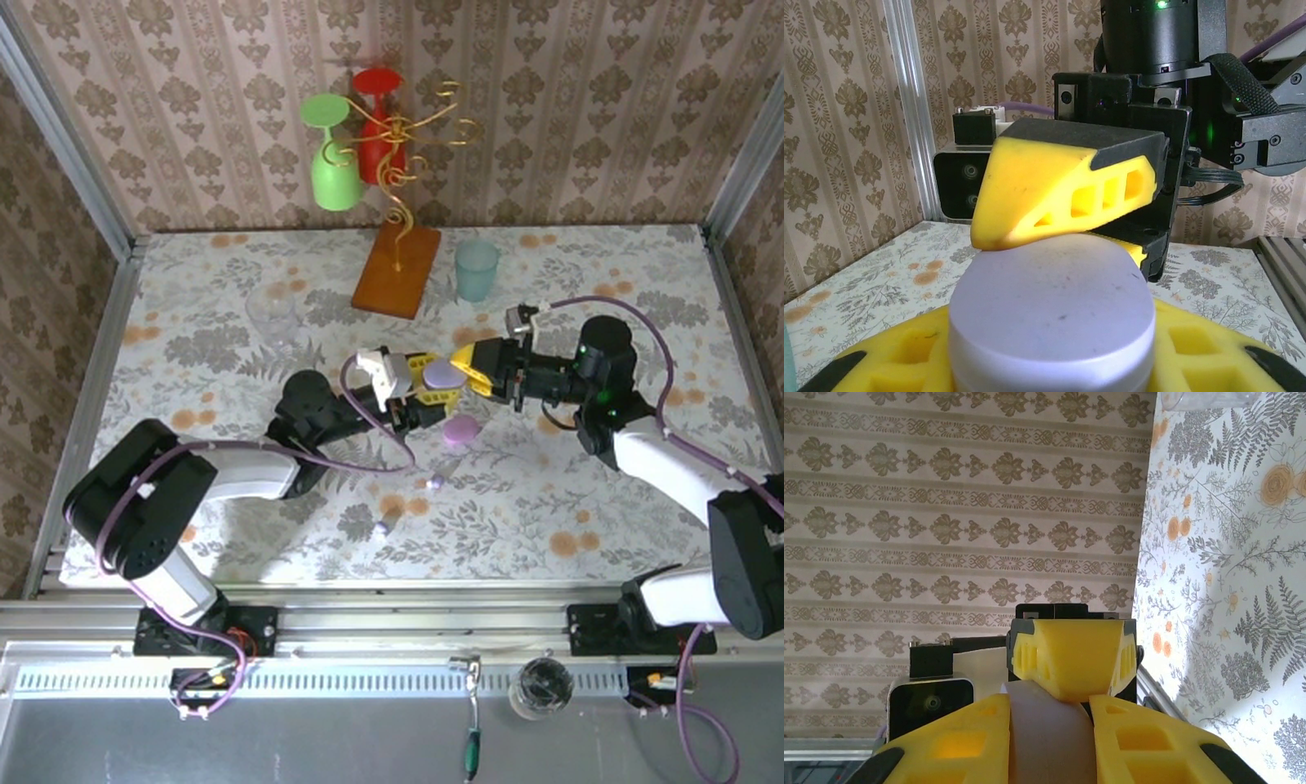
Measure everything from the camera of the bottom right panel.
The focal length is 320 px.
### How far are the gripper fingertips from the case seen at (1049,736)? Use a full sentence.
The distance separating the case seen at (1049,736) from the fingertips is 1.4 centimetres.

